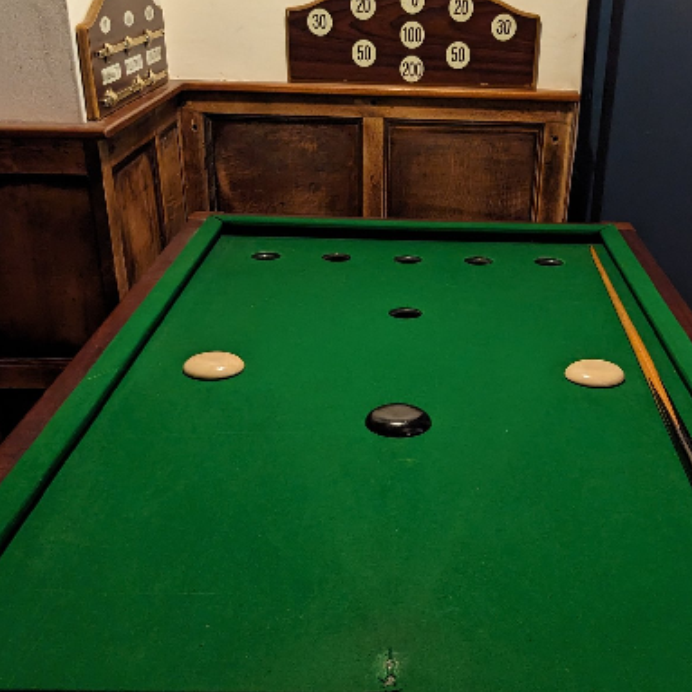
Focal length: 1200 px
- Can you tell if the wooden wall panel at column 463, row 172 is more than 7.6 m away from the camera?
- no
- How much distance separates the camera from the number plaque at column 412, row 37?
- ~2.97 m
- Compare the depth of the spot at column 2, row 31 and the spot at column 279, row 33; which is closer to the camera?
- the spot at column 2, row 31
- Please report the distance between the lens and the spot at column 8, row 624.
- ~1.41 m
- What's the camera depth reading for the spot at column 223, row 494?
- ~1.58 m
- What distance separates the number plaque at column 412, row 37 from the wooden wall panel at column 463, row 172?
- ~0.35 m
